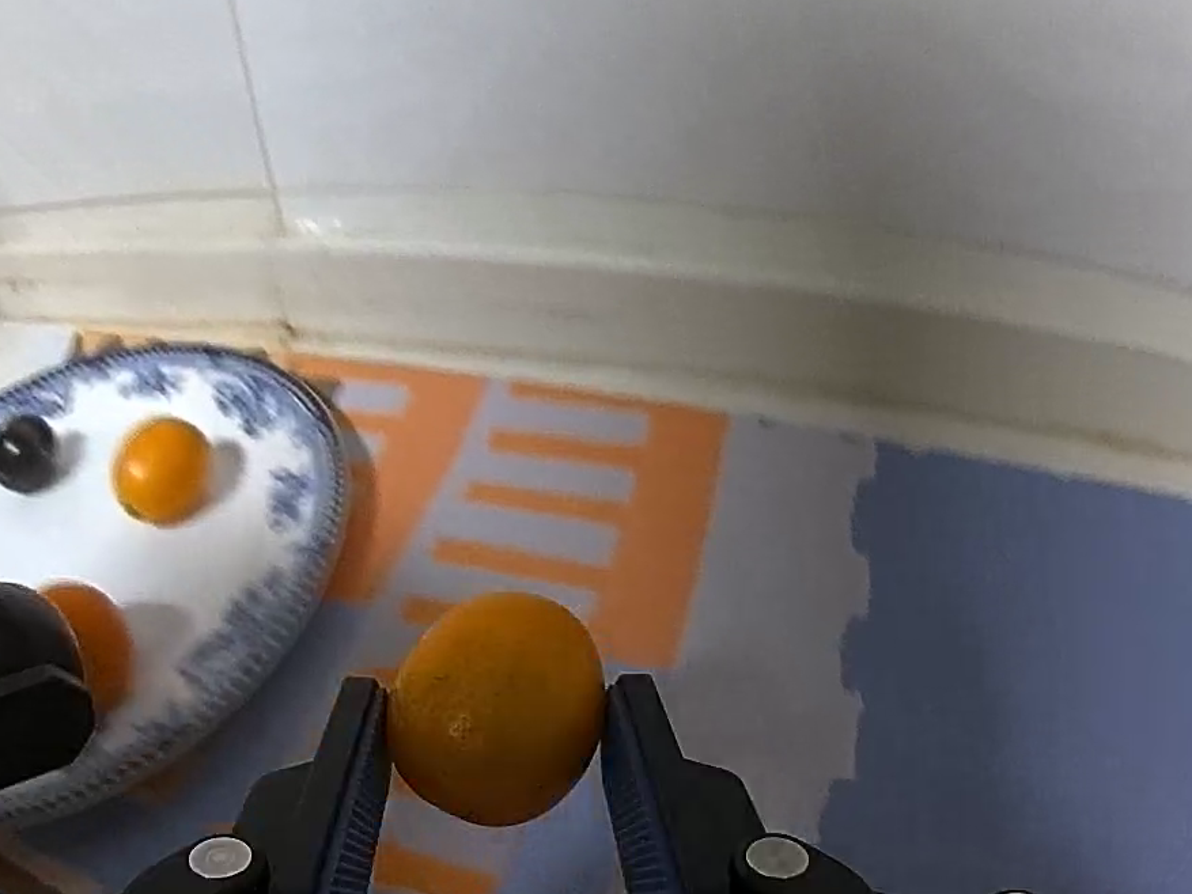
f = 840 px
Which is closest to the camera between the blue-patterned white plate and the large orange at pixel (500, 689)?
A. the large orange B. the blue-patterned white plate
=> A
How wide is the large orange at pixel (500, 689) where the fingers would close on it?
A. 1.1 inches B. 2.5 inches C. 5.4 inches
=> A
Estimate the real-world distance between the blue-patterned white plate at pixel (222, 591) and the large orange at pixel (500, 689).
A. 14.3 inches B. 9.2 inches C. 5.9 inches
=> C
